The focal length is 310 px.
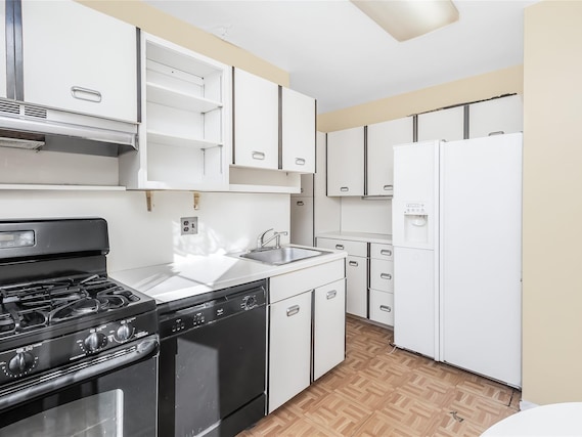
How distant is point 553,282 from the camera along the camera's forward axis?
5.98 ft

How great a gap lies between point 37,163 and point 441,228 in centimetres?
255

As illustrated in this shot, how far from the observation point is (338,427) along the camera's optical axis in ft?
5.88

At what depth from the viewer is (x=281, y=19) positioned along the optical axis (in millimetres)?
2081

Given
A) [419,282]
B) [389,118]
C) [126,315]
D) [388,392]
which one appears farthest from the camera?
[389,118]

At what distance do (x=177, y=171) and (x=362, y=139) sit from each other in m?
2.19

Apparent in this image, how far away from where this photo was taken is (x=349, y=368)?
242cm

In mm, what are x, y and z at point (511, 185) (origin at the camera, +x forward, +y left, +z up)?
(2040, -1457, 215)

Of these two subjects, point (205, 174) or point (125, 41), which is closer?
point (125, 41)

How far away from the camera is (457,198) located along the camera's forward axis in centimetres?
230

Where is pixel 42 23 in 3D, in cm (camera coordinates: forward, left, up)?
(123, 97, 77)

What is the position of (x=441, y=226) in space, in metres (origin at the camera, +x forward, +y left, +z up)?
(2.39, -1.16, -0.06)

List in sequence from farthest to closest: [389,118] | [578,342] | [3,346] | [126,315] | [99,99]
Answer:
[389,118]
[578,342]
[99,99]
[126,315]
[3,346]

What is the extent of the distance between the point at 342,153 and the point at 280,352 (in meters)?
2.45

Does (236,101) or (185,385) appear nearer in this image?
(185,385)

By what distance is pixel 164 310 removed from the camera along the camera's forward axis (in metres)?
1.32

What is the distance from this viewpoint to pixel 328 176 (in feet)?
12.3

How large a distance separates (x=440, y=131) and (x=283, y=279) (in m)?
2.18

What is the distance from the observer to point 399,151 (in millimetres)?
2591

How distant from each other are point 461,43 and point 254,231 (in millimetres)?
2164

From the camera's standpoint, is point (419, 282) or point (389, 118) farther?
point (389, 118)

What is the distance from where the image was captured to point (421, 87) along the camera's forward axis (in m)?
3.28

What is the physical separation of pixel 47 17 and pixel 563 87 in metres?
2.57
